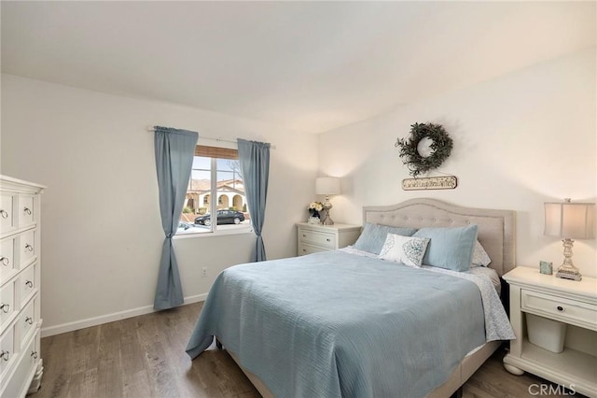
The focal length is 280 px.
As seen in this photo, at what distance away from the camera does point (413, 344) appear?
1424 mm

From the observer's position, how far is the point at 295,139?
4352 millimetres

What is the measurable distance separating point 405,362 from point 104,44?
9.24ft

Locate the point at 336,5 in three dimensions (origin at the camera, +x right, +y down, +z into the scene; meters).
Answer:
(0.22, -1.13, 1.61)

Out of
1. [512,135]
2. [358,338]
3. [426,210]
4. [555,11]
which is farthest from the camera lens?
[426,210]

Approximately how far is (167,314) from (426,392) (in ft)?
8.92

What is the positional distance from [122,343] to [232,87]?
8.49ft

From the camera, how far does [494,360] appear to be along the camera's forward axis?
84.9 inches

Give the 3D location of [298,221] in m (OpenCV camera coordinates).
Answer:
(-0.01, 0.36, 4.36)

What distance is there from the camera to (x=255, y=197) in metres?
3.85

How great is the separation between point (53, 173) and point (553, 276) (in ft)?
14.4

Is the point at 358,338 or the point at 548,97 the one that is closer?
the point at 358,338

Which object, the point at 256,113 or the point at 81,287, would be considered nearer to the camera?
the point at 81,287

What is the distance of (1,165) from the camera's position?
244cm

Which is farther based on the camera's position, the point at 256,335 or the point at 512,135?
the point at 512,135

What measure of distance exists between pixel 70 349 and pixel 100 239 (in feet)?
3.32

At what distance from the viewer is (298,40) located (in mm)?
1959

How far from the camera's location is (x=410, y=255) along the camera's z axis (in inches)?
98.2

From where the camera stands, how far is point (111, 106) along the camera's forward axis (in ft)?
9.61

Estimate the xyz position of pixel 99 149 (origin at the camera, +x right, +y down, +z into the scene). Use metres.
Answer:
(-2.07, -0.51, 2.87)

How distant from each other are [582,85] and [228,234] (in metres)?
3.75

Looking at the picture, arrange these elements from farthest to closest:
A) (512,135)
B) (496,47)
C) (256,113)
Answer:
(256,113) → (512,135) → (496,47)

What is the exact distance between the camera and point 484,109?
2.62 m
